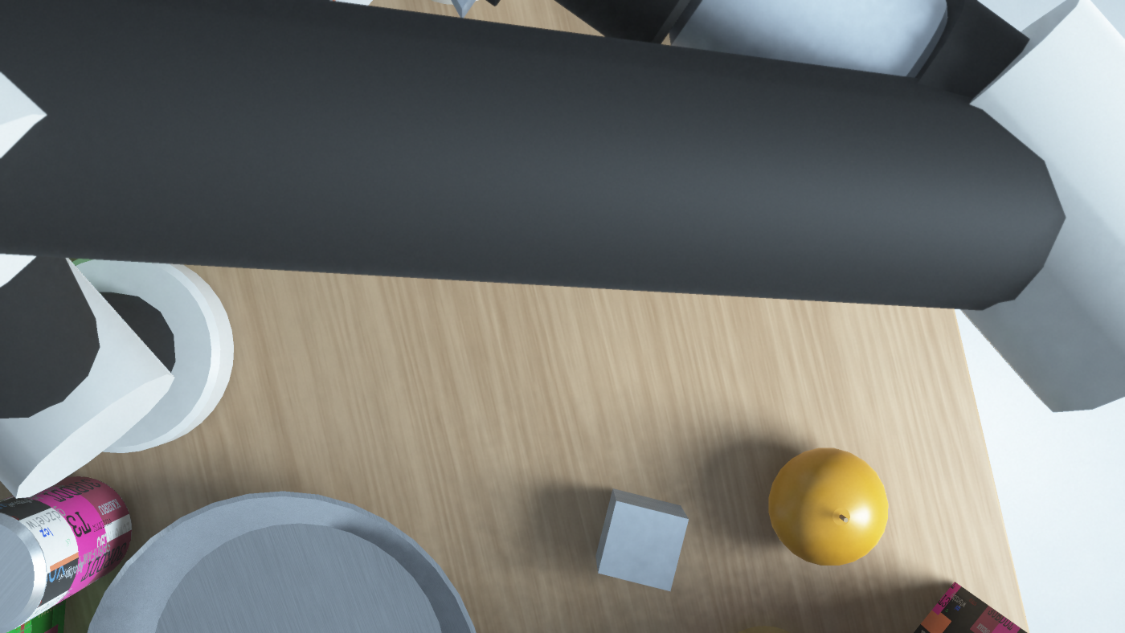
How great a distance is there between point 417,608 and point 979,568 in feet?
1.158

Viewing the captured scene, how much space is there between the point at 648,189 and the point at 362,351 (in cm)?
43.4

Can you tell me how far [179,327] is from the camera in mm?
652

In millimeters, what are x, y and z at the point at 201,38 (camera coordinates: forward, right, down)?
(251, -83, -64)

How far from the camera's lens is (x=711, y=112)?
28.8cm

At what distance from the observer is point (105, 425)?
21.28 inches

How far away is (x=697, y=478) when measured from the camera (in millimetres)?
688

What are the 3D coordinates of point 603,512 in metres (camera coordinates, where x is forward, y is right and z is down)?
(0.688, 0.026, 0.123)

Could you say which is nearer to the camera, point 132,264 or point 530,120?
point 530,120

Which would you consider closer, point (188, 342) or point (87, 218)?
point (87, 218)

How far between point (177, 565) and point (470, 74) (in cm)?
50.3

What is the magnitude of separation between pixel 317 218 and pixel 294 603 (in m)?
0.479

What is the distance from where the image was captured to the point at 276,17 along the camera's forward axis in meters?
0.260

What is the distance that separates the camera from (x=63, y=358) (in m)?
0.457

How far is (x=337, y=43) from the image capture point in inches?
10.29

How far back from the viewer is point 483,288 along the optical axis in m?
0.686

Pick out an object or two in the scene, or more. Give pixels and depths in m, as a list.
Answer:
- cube (641, 540): 0.644 m

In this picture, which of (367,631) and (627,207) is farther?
(367,631)
